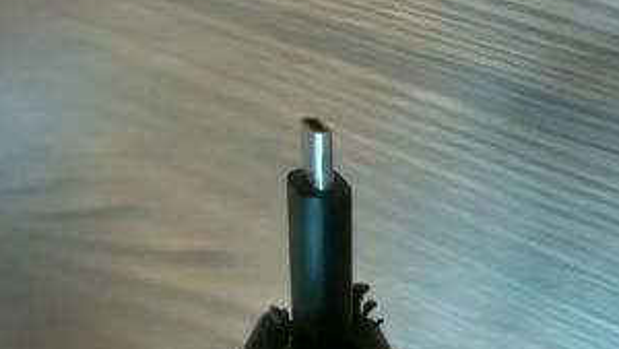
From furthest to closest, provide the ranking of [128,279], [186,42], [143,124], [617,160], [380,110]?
1. [128,279]
2. [143,124]
3. [186,42]
4. [380,110]
5. [617,160]

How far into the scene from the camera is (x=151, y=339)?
27.4cm

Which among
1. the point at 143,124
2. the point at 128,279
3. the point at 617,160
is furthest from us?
the point at 128,279

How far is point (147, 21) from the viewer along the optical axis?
0.22 meters

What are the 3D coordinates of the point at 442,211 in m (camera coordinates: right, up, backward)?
(0.037, -0.010, -0.186)

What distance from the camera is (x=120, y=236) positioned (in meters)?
0.26

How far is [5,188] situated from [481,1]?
0.22 m

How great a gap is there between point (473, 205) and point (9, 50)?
187 millimetres

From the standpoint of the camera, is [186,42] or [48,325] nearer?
[186,42]

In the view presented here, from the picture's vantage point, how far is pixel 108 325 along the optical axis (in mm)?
285

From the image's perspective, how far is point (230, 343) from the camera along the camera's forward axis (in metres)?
0.25

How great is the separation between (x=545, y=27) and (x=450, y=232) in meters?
0.06

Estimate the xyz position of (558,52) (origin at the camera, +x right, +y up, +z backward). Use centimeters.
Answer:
(5.9, 2.9, -15.4)

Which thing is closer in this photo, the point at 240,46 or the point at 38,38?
the point at 240,46

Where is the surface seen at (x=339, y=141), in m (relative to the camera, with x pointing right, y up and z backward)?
(0.009, 0.010, -0.195)

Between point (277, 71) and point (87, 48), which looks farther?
point (87, 48)

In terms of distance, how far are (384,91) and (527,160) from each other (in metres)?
0.04

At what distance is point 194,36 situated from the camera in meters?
0.21

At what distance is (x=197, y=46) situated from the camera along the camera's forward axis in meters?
0.21

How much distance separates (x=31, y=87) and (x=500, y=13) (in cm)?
18.3

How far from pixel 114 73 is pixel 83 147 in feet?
0.12

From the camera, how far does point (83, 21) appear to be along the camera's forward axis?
0.23m

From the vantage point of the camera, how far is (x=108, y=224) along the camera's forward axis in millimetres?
263
